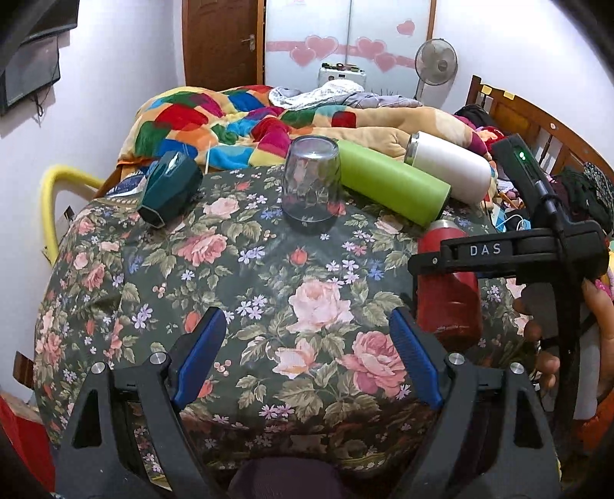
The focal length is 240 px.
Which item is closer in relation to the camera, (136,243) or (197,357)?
(197,357)

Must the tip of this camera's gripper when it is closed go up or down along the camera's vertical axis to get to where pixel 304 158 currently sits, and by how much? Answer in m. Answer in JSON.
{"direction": "up", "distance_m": 0.125}

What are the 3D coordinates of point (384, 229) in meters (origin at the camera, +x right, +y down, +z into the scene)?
(0.093, -0.021, 0.275)

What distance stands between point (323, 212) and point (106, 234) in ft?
1.341

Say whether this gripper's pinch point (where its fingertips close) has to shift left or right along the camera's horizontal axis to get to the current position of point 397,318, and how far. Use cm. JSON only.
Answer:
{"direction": "right", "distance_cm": 4.4}

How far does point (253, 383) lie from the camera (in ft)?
0.534

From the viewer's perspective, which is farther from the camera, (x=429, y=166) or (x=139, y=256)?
(x=429, y=166)

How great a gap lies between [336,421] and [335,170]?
245 millimetres

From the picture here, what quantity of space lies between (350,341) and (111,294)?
32.0 cm

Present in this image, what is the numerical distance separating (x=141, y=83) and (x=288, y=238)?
2.174m

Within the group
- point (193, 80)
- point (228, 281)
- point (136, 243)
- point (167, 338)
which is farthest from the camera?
point (193, 80)

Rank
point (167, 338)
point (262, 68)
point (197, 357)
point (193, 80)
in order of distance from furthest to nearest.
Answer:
1. point (193, 80)
2. point (262, 68)
3. point (167, 338)
4. point (197, 357)

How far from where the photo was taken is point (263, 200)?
0.300 m

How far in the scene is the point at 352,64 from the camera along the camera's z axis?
150.6 cm

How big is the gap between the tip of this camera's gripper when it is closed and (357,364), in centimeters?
8.8

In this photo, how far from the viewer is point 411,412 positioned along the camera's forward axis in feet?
0.576

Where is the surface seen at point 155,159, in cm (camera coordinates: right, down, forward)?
(-43.2, -25.0, 53.9)

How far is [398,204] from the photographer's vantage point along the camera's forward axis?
0.267 m

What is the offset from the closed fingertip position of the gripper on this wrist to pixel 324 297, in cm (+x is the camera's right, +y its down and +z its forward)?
(1.6, 1.2, 8.6)

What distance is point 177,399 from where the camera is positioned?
5.6 cm

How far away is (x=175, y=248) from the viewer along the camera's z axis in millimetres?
247

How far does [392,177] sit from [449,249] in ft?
0.483

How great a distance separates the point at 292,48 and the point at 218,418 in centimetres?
225.8

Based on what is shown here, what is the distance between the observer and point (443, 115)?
59.2 cm

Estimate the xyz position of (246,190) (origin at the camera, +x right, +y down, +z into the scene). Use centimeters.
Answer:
(-8.5, -7.9, 31.6)

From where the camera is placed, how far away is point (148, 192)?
0.764ft

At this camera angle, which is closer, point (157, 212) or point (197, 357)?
point (197, 357)
